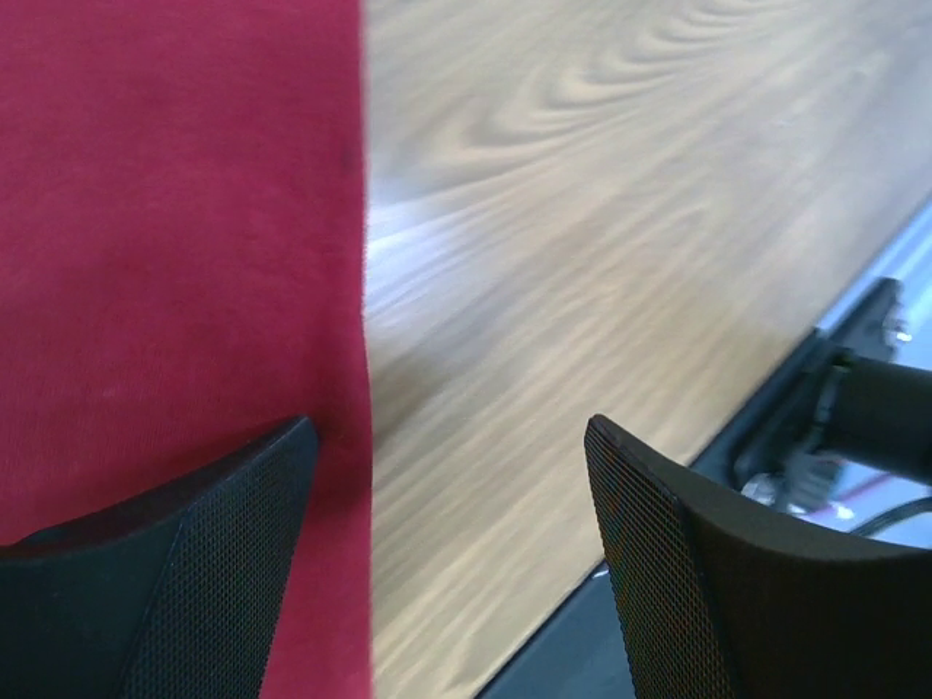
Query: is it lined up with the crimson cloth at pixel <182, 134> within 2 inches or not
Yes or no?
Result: No.
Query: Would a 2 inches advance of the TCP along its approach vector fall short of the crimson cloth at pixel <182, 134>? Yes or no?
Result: No.
